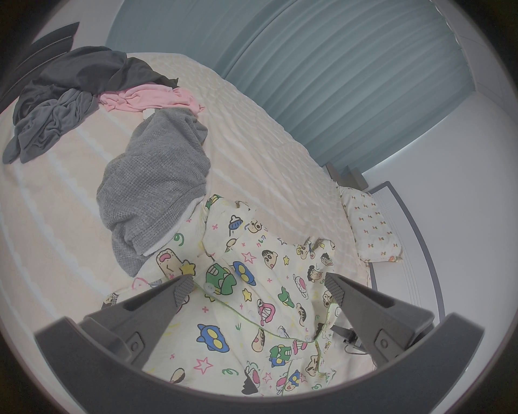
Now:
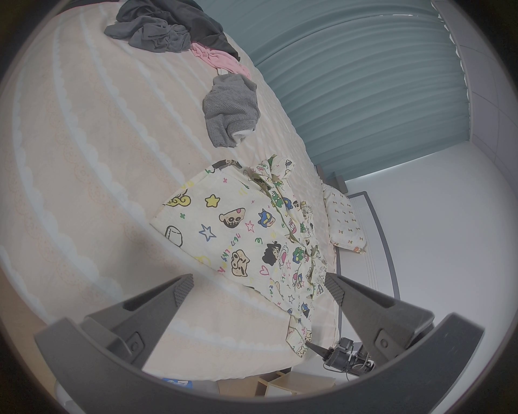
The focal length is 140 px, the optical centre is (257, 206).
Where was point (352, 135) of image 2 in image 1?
[357, 121]
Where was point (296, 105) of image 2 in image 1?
[286, 103]
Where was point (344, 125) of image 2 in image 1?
[345, 112]
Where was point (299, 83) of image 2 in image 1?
[280, 79]
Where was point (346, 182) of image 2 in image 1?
[364, 174]
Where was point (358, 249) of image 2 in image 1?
[394, 258]
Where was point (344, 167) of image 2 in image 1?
[357, 158]
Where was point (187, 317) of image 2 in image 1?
out of view
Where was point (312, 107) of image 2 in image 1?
[302, 102]
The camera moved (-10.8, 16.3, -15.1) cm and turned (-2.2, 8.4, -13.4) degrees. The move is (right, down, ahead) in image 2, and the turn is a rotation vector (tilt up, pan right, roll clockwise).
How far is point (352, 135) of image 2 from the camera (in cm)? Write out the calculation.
In image 1: (357, 121)
Lens distortion: too large to triangulate
Depth by eye ≈ 126.2 cm
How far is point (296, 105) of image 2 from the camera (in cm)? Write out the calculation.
In image 1: (286, 103)
Lens distortion: too large to triangulate
Depth by eye ≈ 120.1 cm
